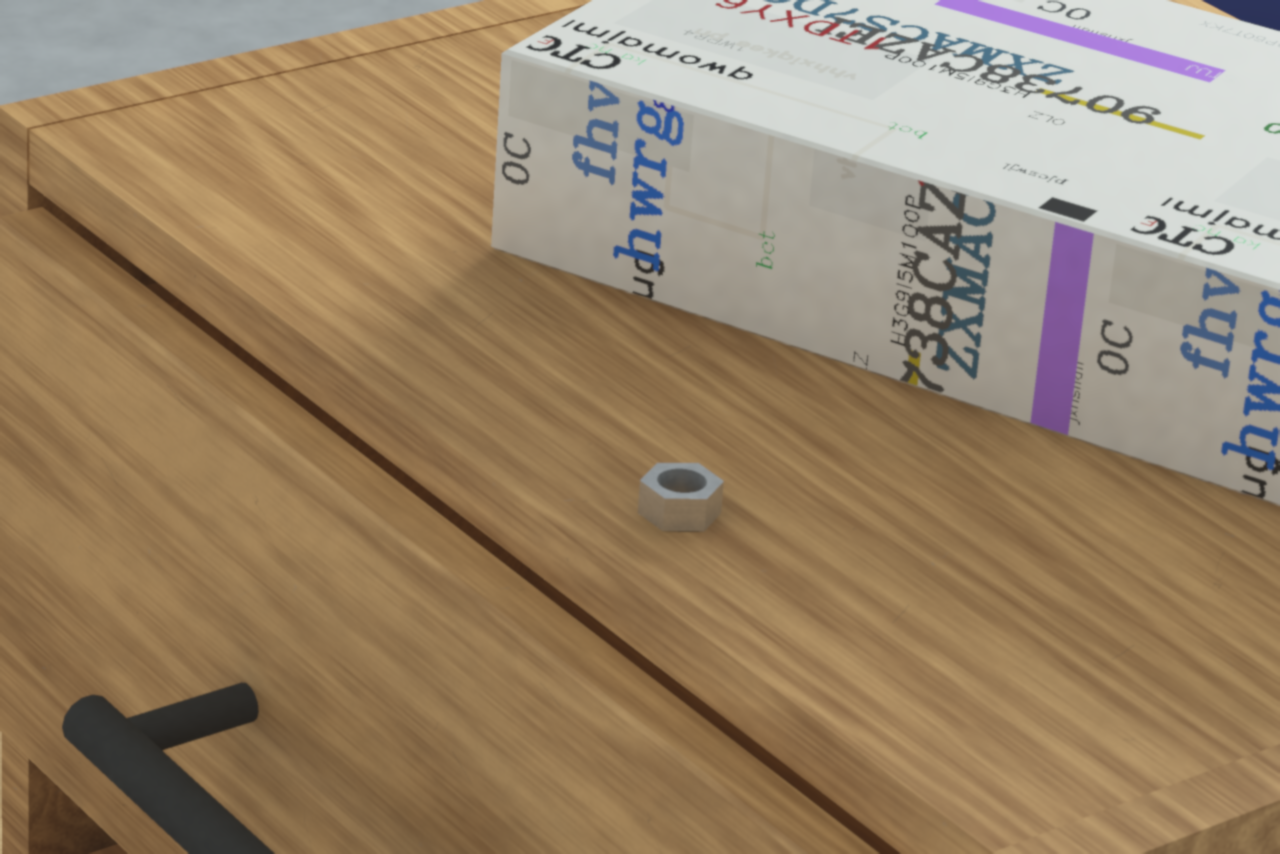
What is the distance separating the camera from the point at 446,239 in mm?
849

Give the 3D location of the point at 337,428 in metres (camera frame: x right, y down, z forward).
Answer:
(-0.066, 0.000, 0.945)

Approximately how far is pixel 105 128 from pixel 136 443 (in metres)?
0.07

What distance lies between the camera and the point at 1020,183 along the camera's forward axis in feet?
2.58

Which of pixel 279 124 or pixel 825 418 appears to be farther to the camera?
pixel 279 124

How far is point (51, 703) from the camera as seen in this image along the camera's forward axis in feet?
2.98

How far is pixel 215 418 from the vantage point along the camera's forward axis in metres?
0.82

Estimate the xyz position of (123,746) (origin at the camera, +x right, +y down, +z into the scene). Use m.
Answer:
(-0.097, 0.060, 0.811)

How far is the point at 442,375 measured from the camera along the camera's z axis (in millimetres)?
799

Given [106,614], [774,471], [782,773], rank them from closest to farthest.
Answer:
[774,471]
[106,614]
[782,773]

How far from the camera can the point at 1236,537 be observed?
30.09 inches

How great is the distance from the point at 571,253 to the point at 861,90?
0.214 feet

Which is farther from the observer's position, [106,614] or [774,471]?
[106,614]

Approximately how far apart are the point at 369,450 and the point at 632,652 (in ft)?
0.26

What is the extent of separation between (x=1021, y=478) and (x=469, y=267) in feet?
0.41

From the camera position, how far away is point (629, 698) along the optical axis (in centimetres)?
73.0

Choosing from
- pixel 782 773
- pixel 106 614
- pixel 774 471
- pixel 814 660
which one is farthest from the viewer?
pixel 782 773

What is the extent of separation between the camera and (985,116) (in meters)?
0.81

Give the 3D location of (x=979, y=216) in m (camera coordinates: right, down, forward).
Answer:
(0.062, -0.038, 0.784)

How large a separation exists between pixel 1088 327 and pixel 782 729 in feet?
0.37

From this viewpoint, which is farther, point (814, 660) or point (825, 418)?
point (825, 418)

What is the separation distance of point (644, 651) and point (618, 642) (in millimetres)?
244

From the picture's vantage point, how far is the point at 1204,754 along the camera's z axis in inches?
27.55
